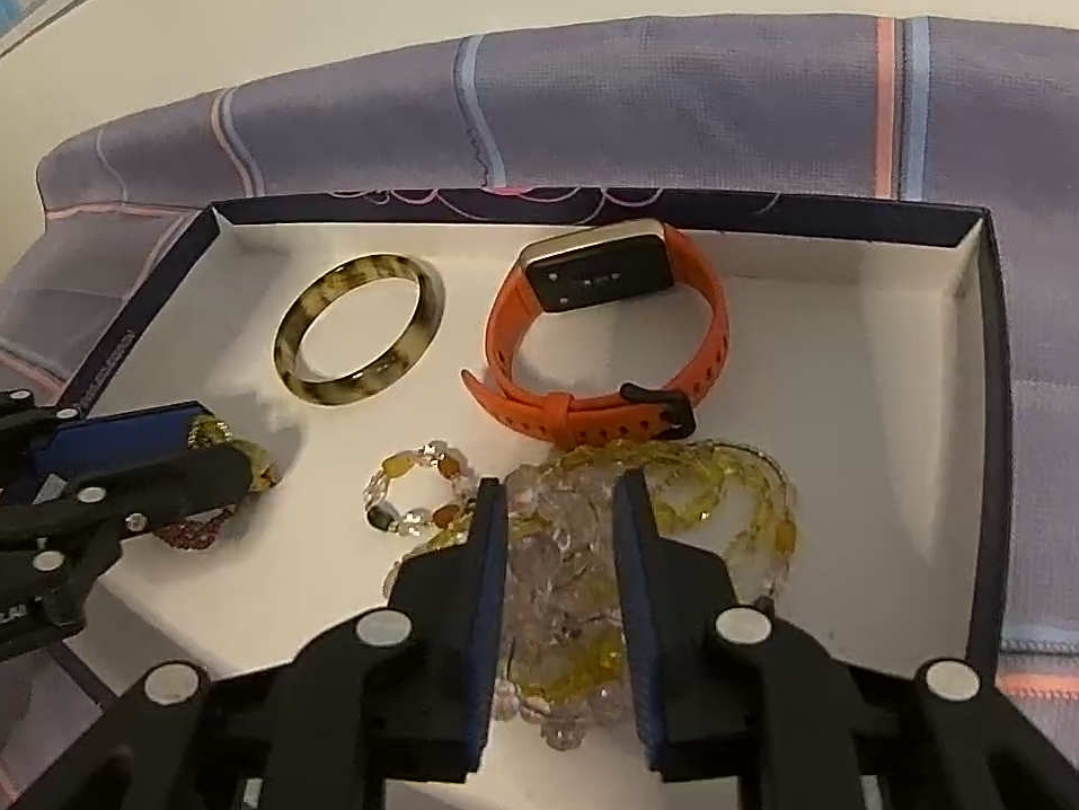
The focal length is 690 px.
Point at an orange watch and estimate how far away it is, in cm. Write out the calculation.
Position in the image: (639, 257)
Edge pixels: (559, 447), (659, 222)
Span in pixels = √((659 - 559)² + (447 - 222)²) = 246 px
True span ≈ 6.7 cm
Distance = focal length × true span / span in pixels = 690 × 6.7 / 246 = 18.8 cm
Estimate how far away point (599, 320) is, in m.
0.20
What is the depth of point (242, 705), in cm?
6.9
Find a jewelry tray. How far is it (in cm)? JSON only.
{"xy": [865, 375], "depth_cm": 16.5}
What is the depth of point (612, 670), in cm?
13.4
